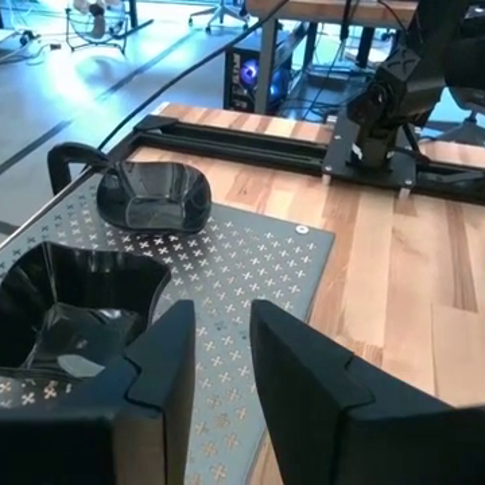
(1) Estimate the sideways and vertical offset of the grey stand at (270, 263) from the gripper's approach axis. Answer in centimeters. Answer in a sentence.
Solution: To line the gripper up with the grey stand at (270, 263) in its own frame, it should move 4.8 centimeters to the right and 5.8 centimeters down.
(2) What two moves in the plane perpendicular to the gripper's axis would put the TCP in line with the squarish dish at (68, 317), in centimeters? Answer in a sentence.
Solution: In the gripper frame, pointing the fingers straight at the squarish dish at (68, 317) calls for a shift of 8.0 centimeters to the left and 7.2 centimeters down.
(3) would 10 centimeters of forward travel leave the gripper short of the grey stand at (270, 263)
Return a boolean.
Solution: true
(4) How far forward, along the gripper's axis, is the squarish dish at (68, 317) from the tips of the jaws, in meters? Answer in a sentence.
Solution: To be level with the squarish dish at (68, 317), the gripper must still advance 0.132 meters.
